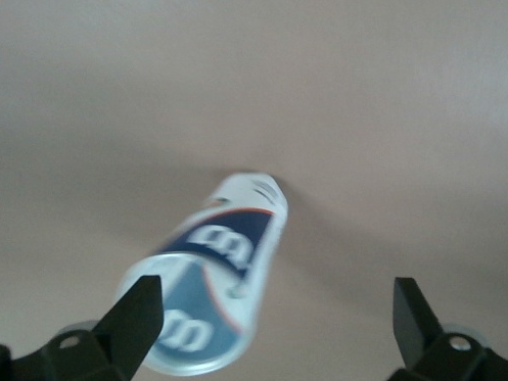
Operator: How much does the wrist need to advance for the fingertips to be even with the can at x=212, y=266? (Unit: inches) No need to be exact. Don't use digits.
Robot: two inches
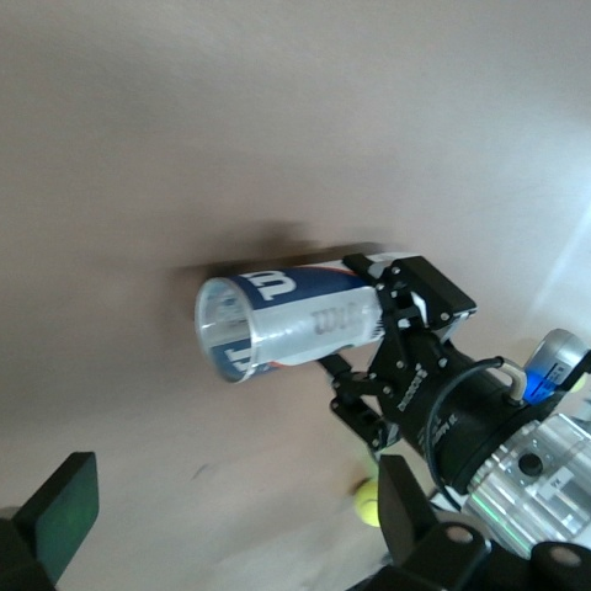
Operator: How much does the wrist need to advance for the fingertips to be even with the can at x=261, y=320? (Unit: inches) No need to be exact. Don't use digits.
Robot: five inches
